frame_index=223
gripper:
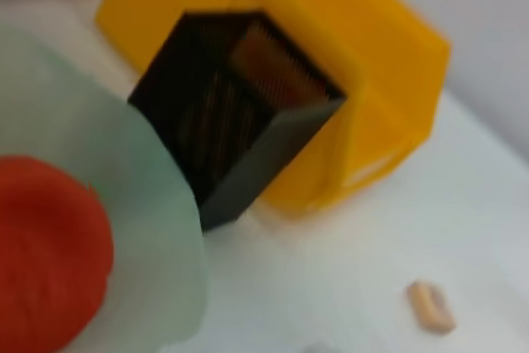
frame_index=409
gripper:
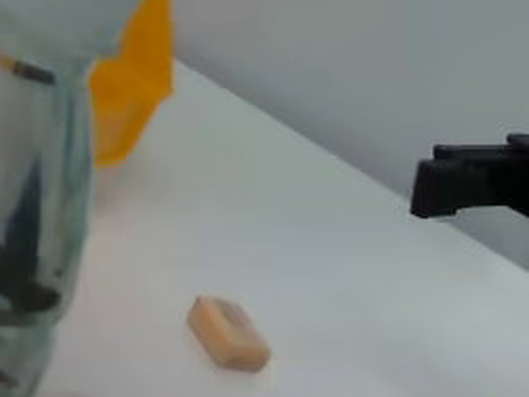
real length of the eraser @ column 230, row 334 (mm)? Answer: approximately 37 millimetres
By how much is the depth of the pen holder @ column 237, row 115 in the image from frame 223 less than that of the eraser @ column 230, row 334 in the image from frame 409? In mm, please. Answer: 131 millimetres
